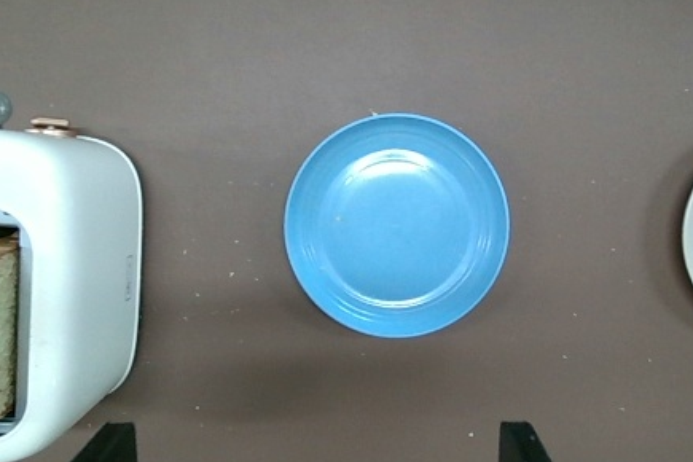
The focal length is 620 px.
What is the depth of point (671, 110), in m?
0.577
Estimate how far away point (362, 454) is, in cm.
57.8
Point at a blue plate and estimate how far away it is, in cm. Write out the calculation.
Pixel: (397, 211)
Edges: (317, 305), (475, 147)
Apparent size = √((475 − 317)² + (305 − 147)²) = 223 px
Real size ≈ 19.7 cm
Distance from the camera = focal length × real size / apparent size = 620 × 19.7 / 223 = 54.8 cm
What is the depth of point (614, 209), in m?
0.579
